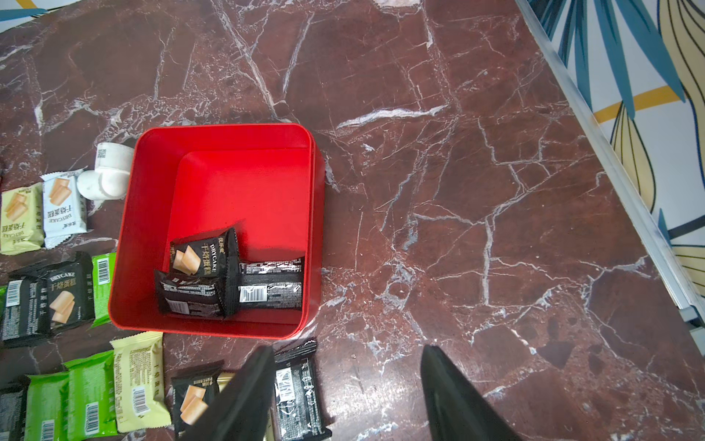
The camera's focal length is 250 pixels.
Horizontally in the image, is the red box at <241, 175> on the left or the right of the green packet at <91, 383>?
right

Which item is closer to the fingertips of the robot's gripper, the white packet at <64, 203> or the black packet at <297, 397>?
the black packet

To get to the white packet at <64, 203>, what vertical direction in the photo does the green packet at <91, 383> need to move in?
up

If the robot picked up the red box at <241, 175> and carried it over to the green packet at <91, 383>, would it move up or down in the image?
down

